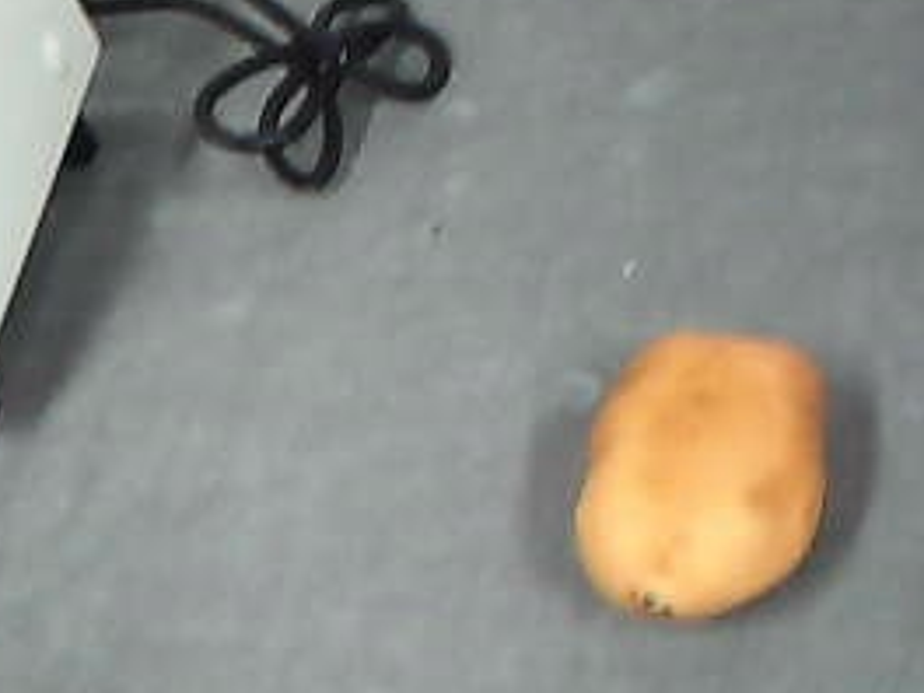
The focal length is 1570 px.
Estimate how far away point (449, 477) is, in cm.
51.7
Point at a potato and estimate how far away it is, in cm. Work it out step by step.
Position in the image: (705, 481)
Opposite edges: (692, 616), (710, 336)
Size in the image = √((710 - 692)² + (616 - 336)²) = 281 px
Physical size ≈ 8.1 cm
Depth = focal length × physical size / size in the image = 1570 × 8.1 / 281 = 45.3 cm
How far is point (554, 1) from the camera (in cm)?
63.5
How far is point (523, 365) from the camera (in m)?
0.53
